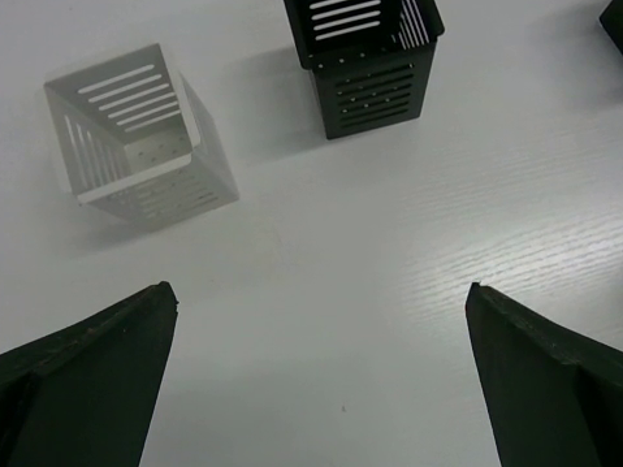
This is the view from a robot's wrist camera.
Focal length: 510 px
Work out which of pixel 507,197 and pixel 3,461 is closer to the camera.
Pixel 3,461.
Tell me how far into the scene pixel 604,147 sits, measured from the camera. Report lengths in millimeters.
~371 millimeters.
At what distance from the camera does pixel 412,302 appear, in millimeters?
~364 millimeters.
